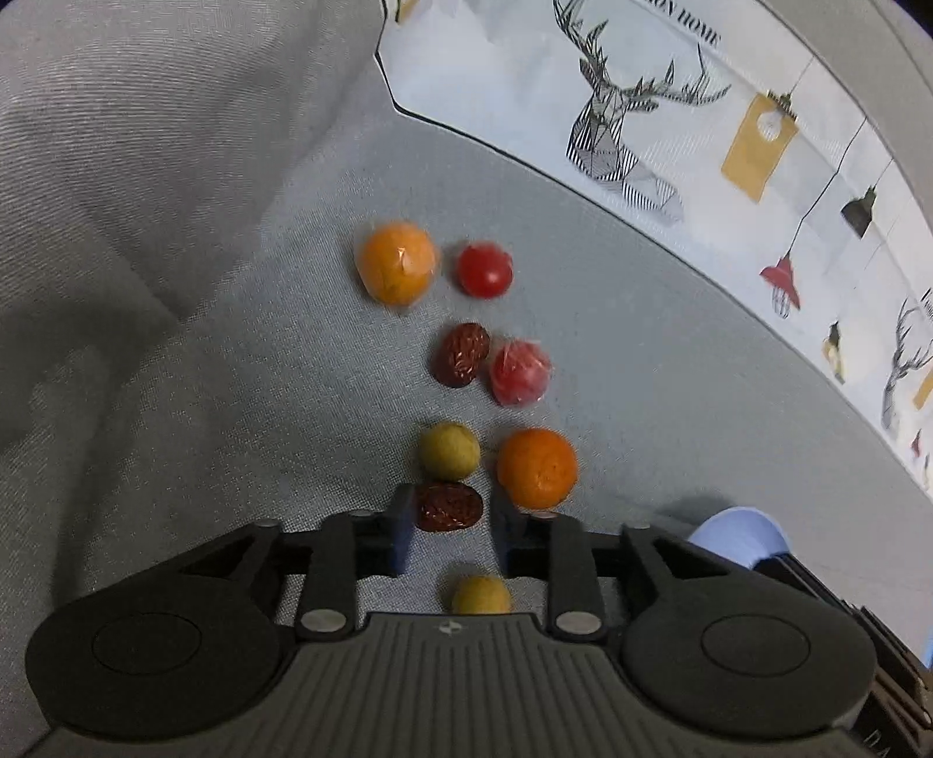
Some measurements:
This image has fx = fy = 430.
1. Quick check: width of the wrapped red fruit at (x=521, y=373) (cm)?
2.9
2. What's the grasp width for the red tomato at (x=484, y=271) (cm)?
3.1
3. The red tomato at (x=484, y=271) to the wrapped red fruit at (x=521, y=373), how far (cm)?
5.6
